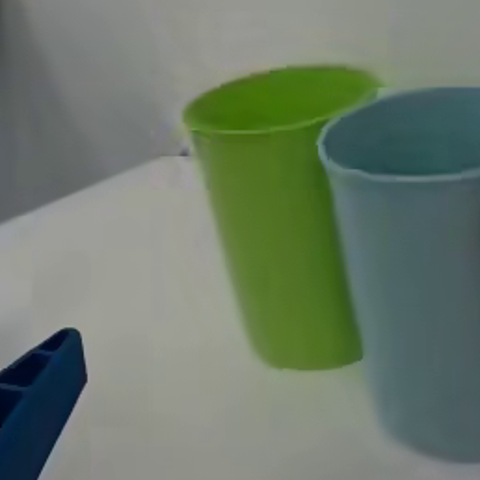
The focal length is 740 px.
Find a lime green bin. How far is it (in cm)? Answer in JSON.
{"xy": [257, 157], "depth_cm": 55.2}
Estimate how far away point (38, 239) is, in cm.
96.9
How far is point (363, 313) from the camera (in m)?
0.509
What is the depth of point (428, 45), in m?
0.627
